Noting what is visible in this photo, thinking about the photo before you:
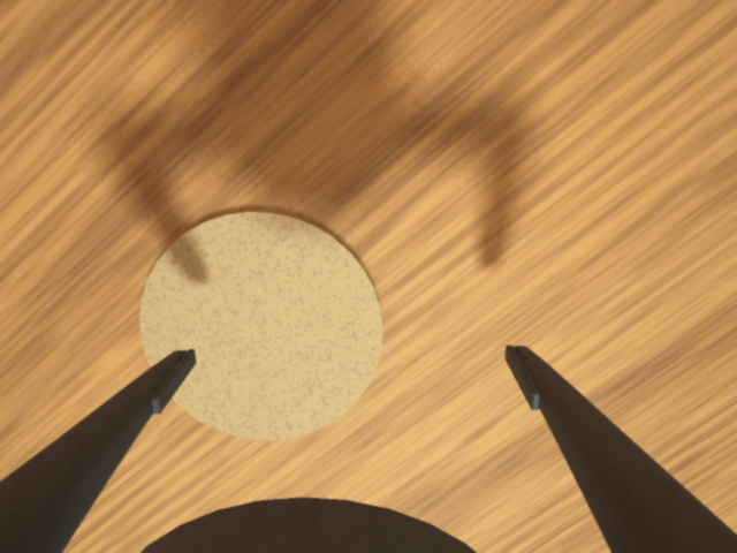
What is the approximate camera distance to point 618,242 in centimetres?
20.2

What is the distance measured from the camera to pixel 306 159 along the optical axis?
19.4 cm

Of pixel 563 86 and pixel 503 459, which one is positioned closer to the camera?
pixel 563 86

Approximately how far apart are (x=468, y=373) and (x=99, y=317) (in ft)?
0.518

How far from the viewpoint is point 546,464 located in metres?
0.228

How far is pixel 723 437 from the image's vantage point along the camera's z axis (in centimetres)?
22.4

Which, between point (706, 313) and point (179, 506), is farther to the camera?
point (179, 506)

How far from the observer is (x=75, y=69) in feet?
0.609

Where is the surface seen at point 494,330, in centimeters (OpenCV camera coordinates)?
(5.3, 2.3, 21.1)

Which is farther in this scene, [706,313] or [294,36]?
[706,313]

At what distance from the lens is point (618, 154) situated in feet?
0.633

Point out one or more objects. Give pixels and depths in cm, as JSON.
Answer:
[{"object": "coaster", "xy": [264, 324], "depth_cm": 20.7}]

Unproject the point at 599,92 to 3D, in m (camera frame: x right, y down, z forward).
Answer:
(0.086, -0.069, 0.187)

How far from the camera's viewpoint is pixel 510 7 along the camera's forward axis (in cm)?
18.0

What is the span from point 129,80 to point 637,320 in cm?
22.3

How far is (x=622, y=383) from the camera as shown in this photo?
21.7 cm

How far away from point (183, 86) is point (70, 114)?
0.147 ft

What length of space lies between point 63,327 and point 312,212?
117 mm
